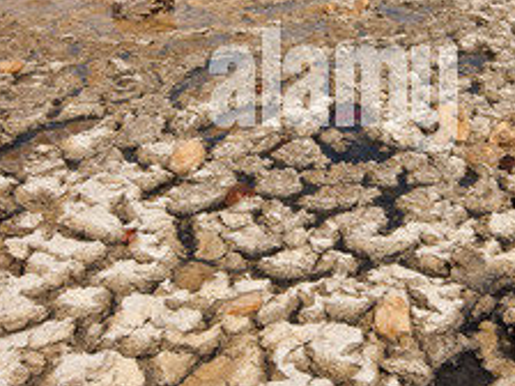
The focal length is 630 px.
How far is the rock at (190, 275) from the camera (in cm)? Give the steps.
Edges: (173, 276), (214, 276)
Real size ≈ 15.0 cm
Apparent size = 214 − 173 = 41 px
Depth = focal length × real size ÷ apparent size = 630 × 15.0 ÷ 41 = 230.5 cm
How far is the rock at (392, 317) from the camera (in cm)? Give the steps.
Edges: (392, 293), (391, 341)
Real size ≈ 15.7 cm
Apparent size = √((392 − 391)² + (341 − 293)²) = 48 px
Depth = focal length × real size ÷ apparent size = 630 × 15.7 ÷ 48 = 206.1 cm
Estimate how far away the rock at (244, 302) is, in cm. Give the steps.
Edges: (225, 309), (263, 301)
Real size ≈ 12.9 cm
Apparent size = √((263 − 225)² + (309 − 301)²) = 39 px
Depth = focal length × real size ÷ apparent size = 630 × 12.9 ÷ 39 = 208.4 cm
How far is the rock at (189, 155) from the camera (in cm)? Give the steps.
Edges: (168, 157), (206, 157)
Real size ≈ 17.8 cm
Apparent size = 206 − 168 = 38 px
Depth = focal length × real size ÷ apparent size = 630 × 17.8 ÷ 38 = 295.1 cm
